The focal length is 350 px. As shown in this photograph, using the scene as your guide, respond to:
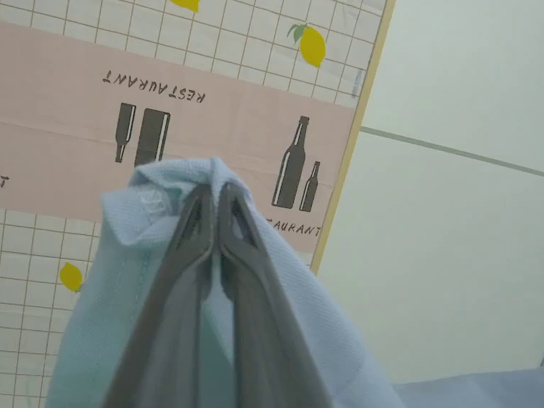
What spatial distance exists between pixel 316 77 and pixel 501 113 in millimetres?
622

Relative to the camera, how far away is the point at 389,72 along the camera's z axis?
84.7cm

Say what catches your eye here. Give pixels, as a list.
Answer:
- garment [117,284]

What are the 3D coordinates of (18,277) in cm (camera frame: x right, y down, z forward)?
(-44.1, 13.4, 55.0)

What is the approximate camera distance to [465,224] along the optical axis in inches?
43.59

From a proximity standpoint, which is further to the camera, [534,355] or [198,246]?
[534,355]

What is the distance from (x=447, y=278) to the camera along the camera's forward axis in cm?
115.2

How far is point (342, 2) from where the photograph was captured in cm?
63.9

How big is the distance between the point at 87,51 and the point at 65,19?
5.7 cm

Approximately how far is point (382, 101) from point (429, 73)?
141 mm

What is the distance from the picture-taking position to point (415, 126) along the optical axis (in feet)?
3.046

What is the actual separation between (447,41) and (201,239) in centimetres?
99.1

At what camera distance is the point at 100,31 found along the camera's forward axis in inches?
19.31

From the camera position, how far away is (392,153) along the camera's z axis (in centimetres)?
94.5

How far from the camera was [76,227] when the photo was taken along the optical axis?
22.18 inches

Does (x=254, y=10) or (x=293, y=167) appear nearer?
(x=254, y=10)

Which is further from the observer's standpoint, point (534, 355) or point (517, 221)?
point (534, 355)

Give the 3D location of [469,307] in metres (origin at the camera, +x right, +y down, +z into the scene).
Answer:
(0.599, 0.315, 1.228)
